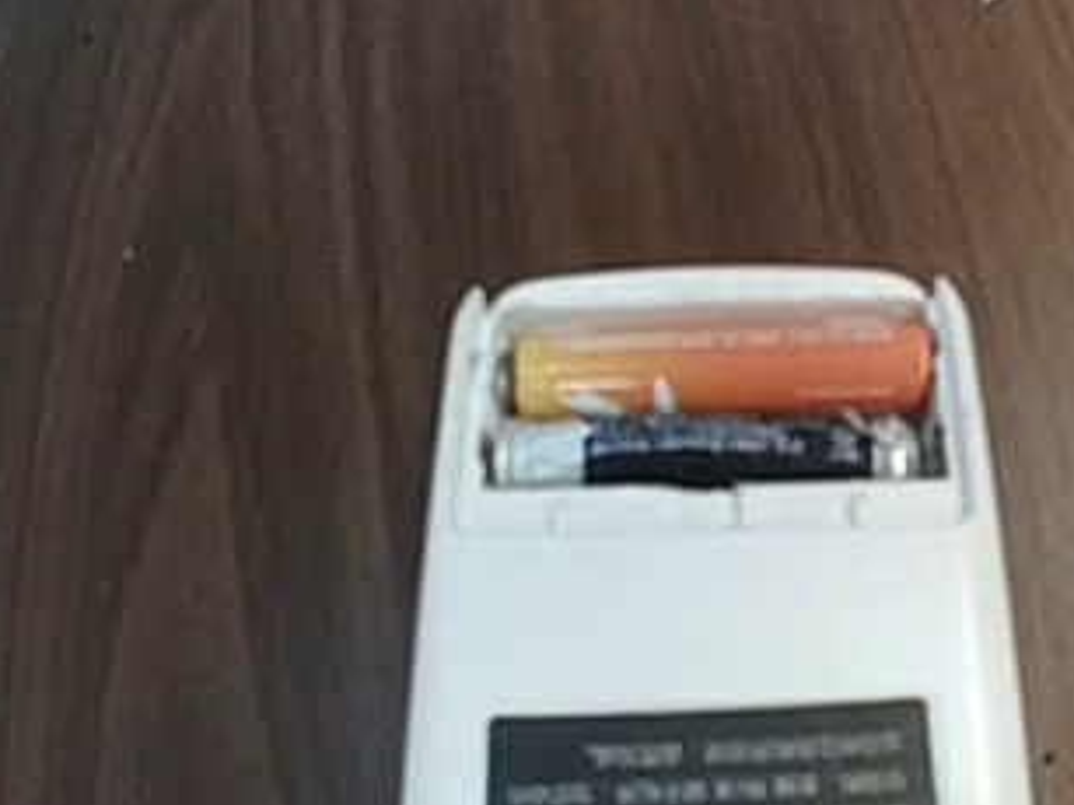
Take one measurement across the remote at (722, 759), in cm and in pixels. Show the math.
Physical span ≈ 5.3 cm
Opposite edges: (404, 759), (1030, 759)
Apparent span = 1030 − 404 = 626 px
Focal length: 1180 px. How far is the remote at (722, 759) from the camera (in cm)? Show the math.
Distance from the camera = focal length × physical span / apparent span = 1180 × 5.3 / 626 = 10.0 cm
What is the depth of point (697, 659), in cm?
9.8
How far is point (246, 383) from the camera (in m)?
0.149
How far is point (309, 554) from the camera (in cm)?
13.9
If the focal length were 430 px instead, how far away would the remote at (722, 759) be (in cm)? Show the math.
Distance from the camera = focal length × physical span / apparent span = 430 × 5.3 / 626 = 3.6 cm
